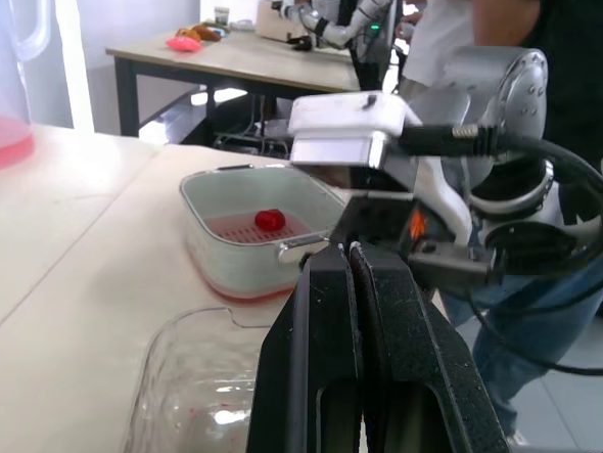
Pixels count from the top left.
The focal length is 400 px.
### Estimate the true distance between the pink colander at (228, 227) and the surface at (251, 260). [cm]
12.2 cm

### Estimate the true distance between the surface at (433, 39) and the surface at (355, 183). [cm]
94.7 cm

### Estimate the true distance between the surface at (447, 335) and the surface at (55, 234). [cm]
46.7 cm

### Estimate the true distance between the surface at (288, 200) and the surface at (236, 416). [cm]
26.9 cm

### Depth reading at the surface at (251, 260)? [cm]
34.5 cm

### Checking: how far is the surface at (433, 39) from my camera right now? [cm]
95.2 cm

### Tell me the distance between the camera and the pink colander at (228, 227). [cm]
45.7 cm

